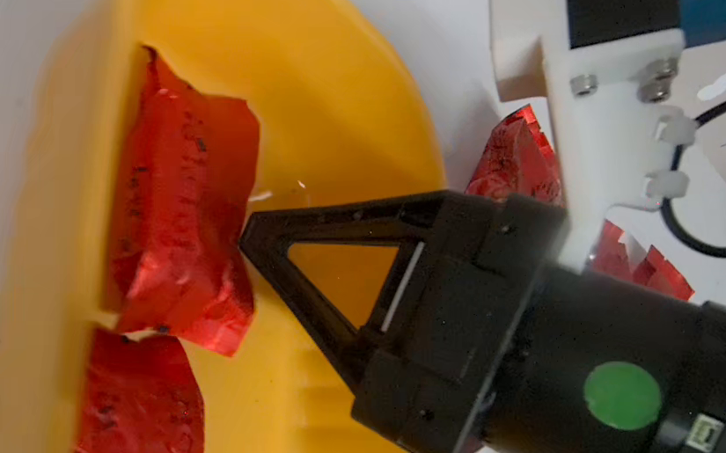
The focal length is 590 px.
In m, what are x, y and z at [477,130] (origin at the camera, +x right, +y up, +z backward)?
(0.063, 0.053, -0.405)

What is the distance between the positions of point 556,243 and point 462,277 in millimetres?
23

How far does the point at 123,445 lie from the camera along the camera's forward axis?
15.4cm

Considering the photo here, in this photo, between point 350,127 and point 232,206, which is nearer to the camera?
point 232,206

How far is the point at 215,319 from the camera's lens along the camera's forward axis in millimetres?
200

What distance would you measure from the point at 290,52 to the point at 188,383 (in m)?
0.124

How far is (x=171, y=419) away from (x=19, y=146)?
4.18 inches

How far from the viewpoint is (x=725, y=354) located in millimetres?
165

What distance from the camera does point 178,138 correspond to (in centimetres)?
18.6

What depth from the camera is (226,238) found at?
0.663 ft

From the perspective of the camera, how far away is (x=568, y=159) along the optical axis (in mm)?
201

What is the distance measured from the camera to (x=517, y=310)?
15.6cm

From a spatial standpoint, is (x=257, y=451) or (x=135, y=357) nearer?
(x=135, y=357)

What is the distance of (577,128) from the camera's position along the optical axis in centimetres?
20.0

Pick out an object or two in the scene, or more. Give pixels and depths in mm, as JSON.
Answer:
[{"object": "yellow storage box", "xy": [319, 60], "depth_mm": 236}]

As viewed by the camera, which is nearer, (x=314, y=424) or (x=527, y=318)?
(x=527, y=318)

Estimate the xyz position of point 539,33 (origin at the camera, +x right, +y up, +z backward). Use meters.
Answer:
(0.046, 0.051, -0.197)

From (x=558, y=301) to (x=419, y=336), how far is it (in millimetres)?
38
